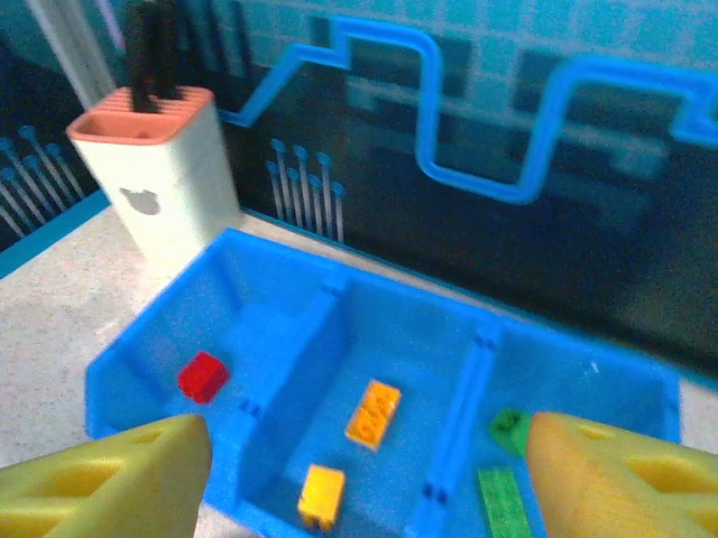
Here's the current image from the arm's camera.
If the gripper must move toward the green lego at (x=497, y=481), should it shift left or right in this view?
right
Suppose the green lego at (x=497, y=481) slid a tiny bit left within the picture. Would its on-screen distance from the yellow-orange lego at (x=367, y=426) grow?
no
